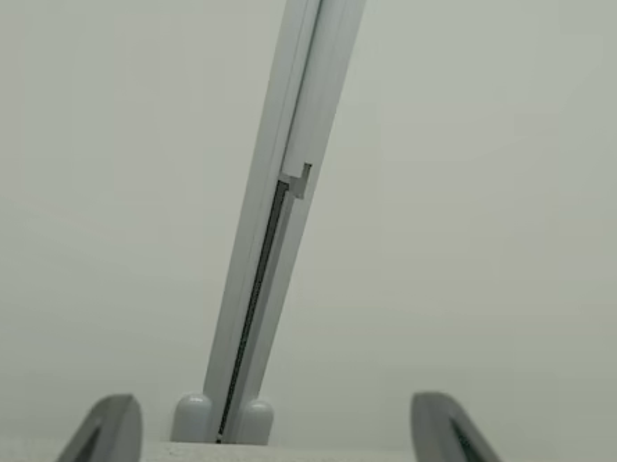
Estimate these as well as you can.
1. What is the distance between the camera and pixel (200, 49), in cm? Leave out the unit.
63.3
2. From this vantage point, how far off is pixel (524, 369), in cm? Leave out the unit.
84.4
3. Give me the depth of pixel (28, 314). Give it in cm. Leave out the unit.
63.1
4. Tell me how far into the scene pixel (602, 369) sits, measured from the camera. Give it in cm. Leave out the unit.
88.7
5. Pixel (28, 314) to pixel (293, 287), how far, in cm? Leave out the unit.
26.4
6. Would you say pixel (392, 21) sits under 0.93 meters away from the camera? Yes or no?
Yes.
